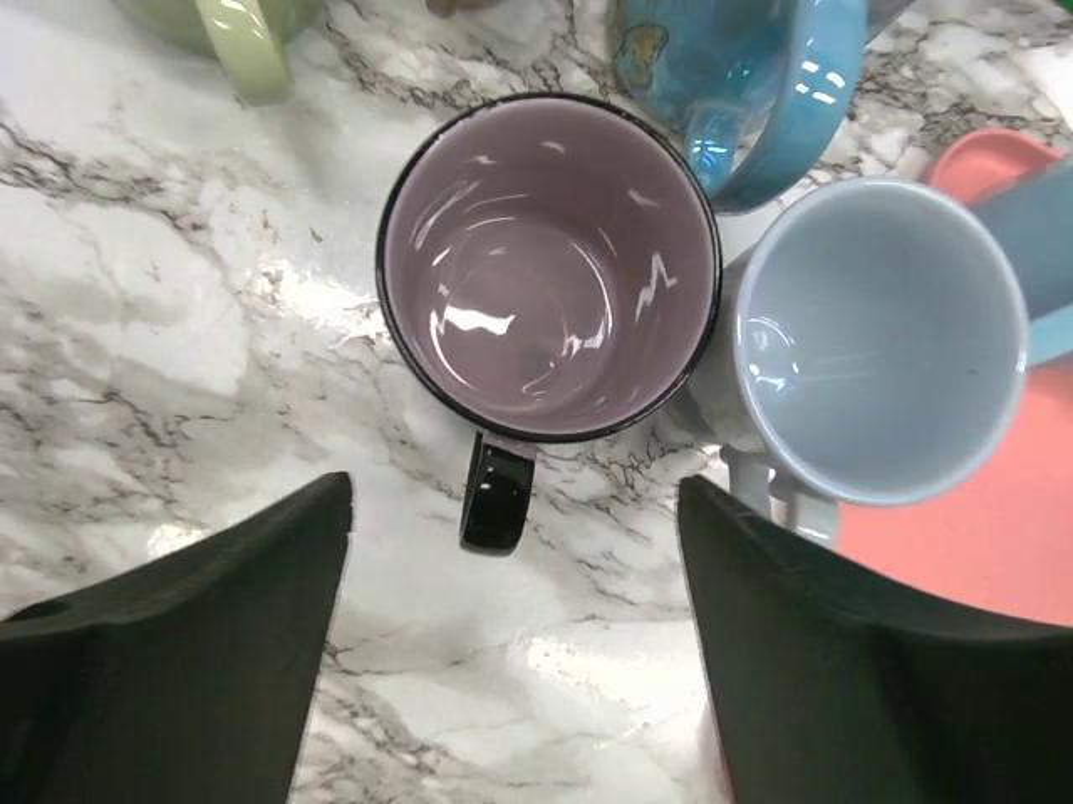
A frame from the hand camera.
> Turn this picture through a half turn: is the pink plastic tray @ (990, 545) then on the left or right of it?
left
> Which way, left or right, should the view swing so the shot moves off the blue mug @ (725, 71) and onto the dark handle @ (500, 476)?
left
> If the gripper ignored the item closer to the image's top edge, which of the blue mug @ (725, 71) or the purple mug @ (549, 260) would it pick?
the purple mug
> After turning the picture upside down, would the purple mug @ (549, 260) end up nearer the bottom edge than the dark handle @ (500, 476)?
yes
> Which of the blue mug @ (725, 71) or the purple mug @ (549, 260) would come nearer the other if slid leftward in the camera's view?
the blue mug
